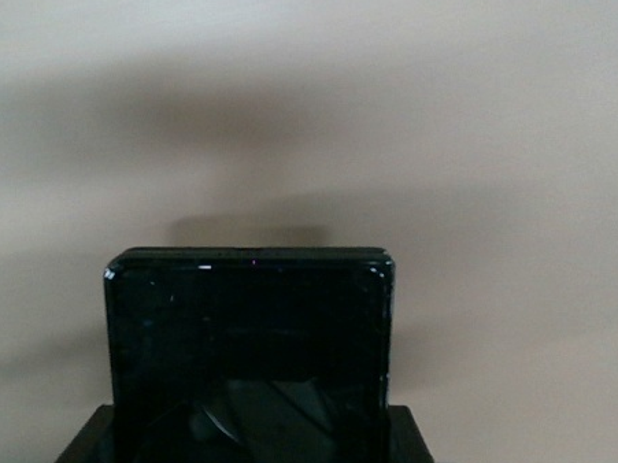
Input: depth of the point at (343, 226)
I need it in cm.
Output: 18.1 cm
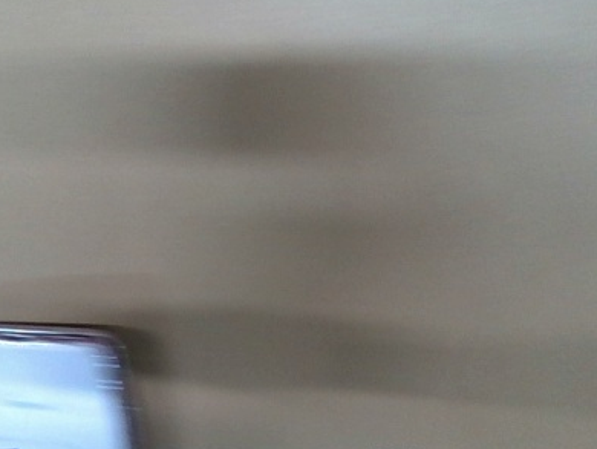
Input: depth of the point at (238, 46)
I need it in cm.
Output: 18.8 cm
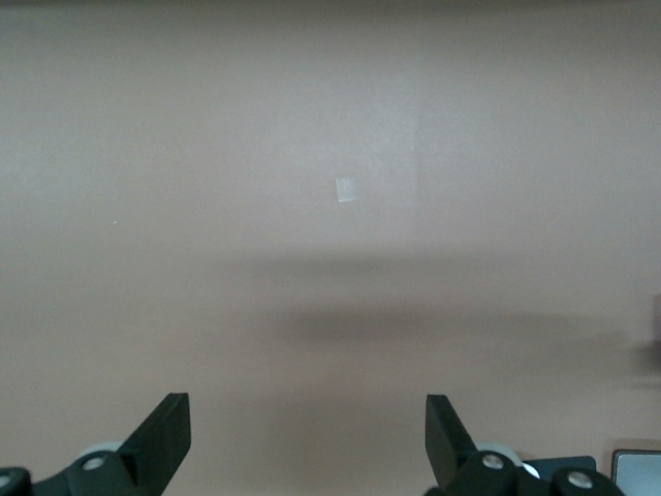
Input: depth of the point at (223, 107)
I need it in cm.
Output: 52.7 cm
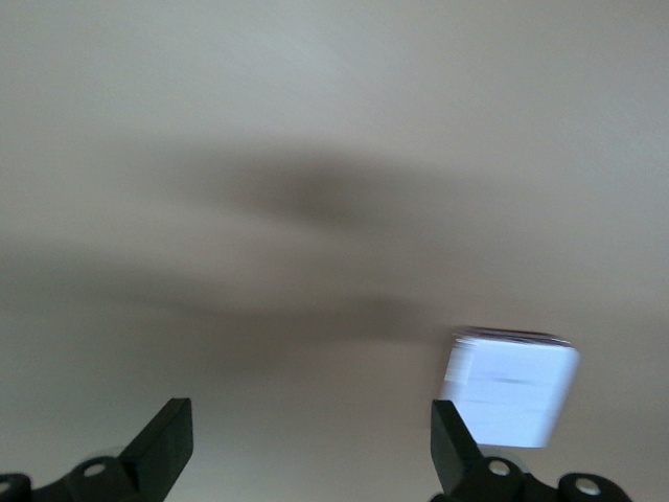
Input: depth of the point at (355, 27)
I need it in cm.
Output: 20.6 cm
